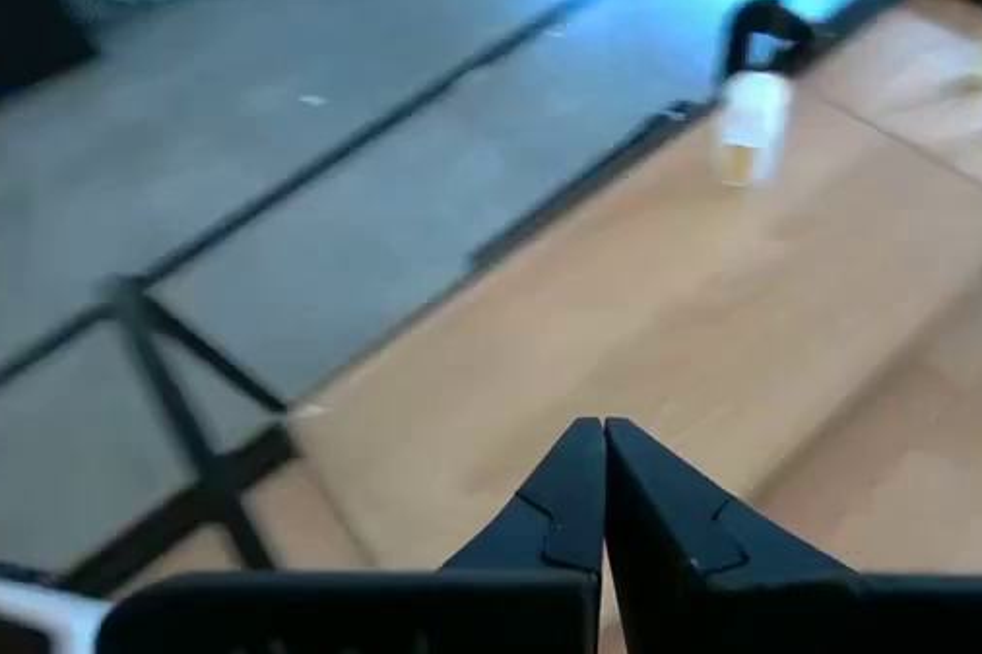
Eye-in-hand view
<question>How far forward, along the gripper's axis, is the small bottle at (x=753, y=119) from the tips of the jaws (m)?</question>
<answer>0.280 metres</answer>
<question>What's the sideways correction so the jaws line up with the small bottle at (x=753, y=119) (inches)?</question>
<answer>right 4.3 inches</answer>
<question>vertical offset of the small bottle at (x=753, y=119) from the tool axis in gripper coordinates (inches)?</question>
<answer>up 2.2 inches</answer>
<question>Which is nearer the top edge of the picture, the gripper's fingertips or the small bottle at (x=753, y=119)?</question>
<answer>the small bottle at (x=753, y=119)</answer>
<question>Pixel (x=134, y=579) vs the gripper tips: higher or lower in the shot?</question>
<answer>lower</answer>
